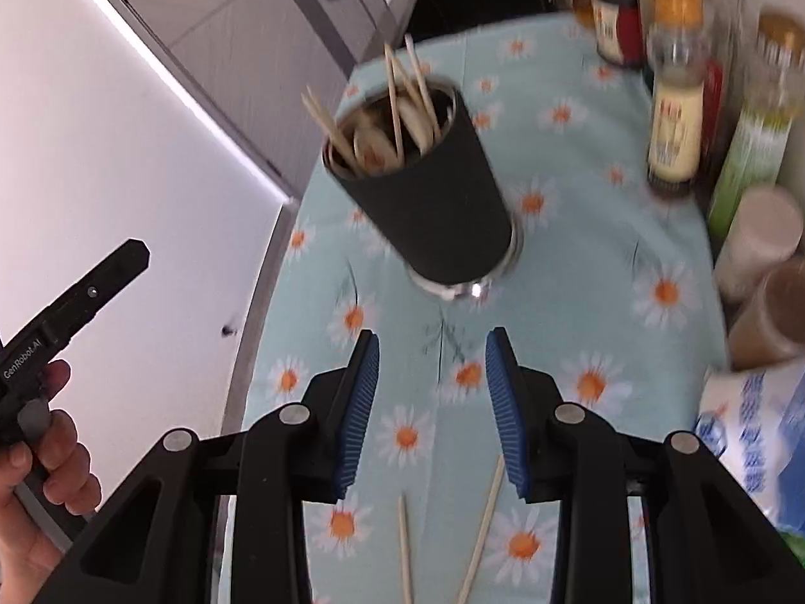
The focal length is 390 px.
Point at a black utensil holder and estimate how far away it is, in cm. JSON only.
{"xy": [442, 210], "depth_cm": 26.6}
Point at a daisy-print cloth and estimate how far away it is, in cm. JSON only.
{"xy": [610, 303], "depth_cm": 29.4}
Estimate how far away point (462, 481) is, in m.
0.265
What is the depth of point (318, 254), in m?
0.454
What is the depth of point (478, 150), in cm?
27.2
